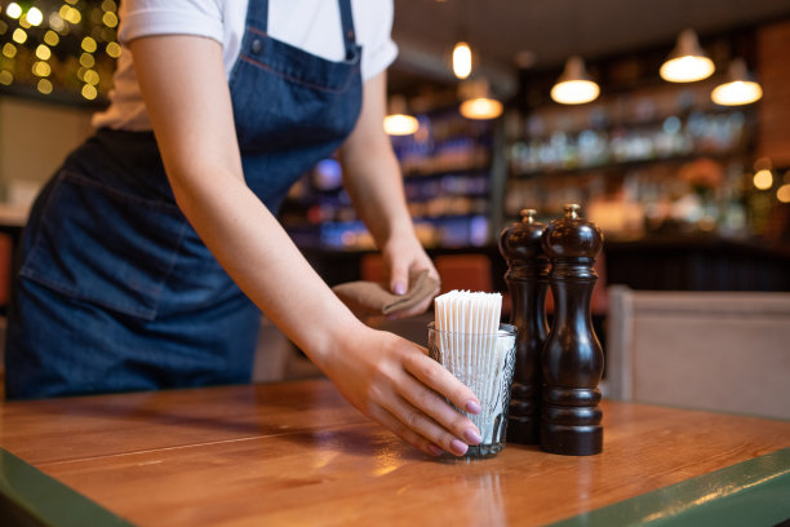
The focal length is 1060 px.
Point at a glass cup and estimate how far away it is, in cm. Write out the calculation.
Pixel: (480, 377)
Edges: (469, 333), (498, 452)
Size in the image = √((498 − 469)² + (452 − 333)²) = 122 px
Actual size ≈ 11.2 cm
Distance = focal length × actual size / size in the image = 1060 × 11.2 / 122 = 97.3 cm
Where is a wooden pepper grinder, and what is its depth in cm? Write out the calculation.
Pixel: (572, 341)
Edges: (572, 204), (572, 455)
Size in the image = 455 − 204 = 251 px
Actual size ≈ 24.1 cm
Distance = focal length × actual size / size in the image = 1060 × 24.1 / 251 = 101.8 cm
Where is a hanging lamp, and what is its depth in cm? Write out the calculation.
Pixel: (687, 61)
Edges: (674, 82), (698, 40)
Size in the image = √((698 − 674)² + (82 − 40)²) = 48 px
Actual size ≈ 22.0 cm
Distance = focal length × actual size / size in the image = 1060 × 22.0 / 48 = 485.8 cm
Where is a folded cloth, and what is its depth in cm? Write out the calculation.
Pixel: (384, 296)
Edges: (340, 299), (438, 289)
Size in the image = √((438 − 340)² + (299 − 289)²) = 99 px
Actual size ≈ 11.0 cm
Distance = focal length × actual size / size in the image = 1060 × 11.0 / 99 = 117.8 cm
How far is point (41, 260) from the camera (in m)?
1.389
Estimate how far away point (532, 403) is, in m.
1.060
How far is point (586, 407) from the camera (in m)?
1.022
